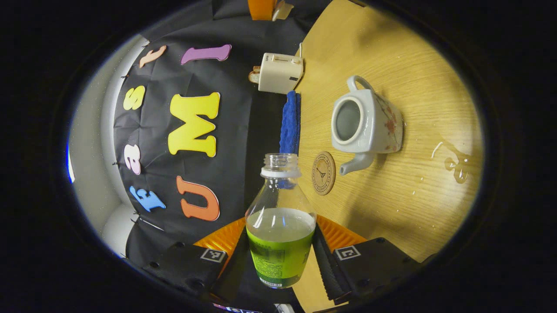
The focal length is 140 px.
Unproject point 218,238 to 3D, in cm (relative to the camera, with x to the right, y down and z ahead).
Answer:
(-4.9, 7.3, 8.7)

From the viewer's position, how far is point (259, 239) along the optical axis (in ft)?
0.296

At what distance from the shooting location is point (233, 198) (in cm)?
62.8

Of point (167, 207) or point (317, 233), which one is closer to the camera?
point (317, 233)

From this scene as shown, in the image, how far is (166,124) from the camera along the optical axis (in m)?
0.518

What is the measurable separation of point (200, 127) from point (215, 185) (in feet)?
1.046

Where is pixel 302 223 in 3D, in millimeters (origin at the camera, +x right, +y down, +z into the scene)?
(18, 56, 96)

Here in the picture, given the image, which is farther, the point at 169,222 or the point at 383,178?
the point at 169,222

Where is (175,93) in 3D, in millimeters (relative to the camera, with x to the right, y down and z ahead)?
(-548, -394, 500)

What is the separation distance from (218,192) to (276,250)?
0.614 metres

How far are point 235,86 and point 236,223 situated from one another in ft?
2.182

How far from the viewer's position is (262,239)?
89 millimetres

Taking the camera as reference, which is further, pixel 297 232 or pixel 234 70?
pixel 234 70

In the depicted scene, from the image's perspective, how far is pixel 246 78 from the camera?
1.786ft

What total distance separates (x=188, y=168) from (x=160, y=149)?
0.695 ft

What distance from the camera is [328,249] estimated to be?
72 mm

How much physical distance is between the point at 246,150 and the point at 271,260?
54.1 centimetres

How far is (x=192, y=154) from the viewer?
0.576 m

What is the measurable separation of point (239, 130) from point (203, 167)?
26.5cm

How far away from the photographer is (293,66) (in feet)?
1.167

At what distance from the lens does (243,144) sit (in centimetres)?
59.0
